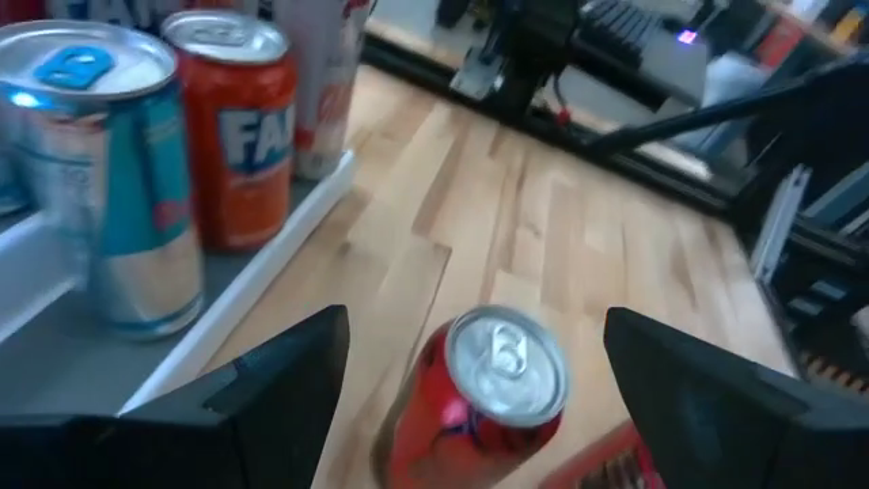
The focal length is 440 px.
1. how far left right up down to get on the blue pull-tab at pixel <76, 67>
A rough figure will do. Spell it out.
Left thirteen centimetres and up six centimetres
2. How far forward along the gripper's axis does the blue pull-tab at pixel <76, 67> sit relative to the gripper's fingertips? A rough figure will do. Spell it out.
Five centimetres
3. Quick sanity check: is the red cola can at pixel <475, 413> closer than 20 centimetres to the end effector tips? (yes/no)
Yes
